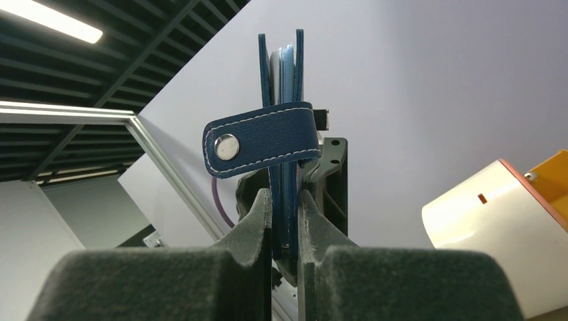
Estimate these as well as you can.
Input: Check whether the spot at (8, 147) lies at a greater depth than the spot at (421, 164). Answer in JSON.
Output: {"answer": true}
Input: Does the spot at (79, 57) appear closer to the camera than the spot at (29, 229) in this picture? Answer in JSON.
Output: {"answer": true}
Input: Give me the range from the camera to the spot at (192, 99). Give it in feet. A rough figure will do. Answer in JSON.
Output: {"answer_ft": 3}
Input: More than 8 feet between the camera and the spot at (15, 215)? Answer in JSON.
Output: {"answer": true}
Input: Length of the straight line joining the spot at (259, 27) and the spot at (15, 215)? Give it in feet. A rough figure will do. Answer in JSON.
Output: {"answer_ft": 14}
Input: In three-dimensional space, how far apart are the spot at (192, 99) and the spot at (29, 229)? Give it in feet. A rough figure will do. Answer in JSON.
Output: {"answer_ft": 13}
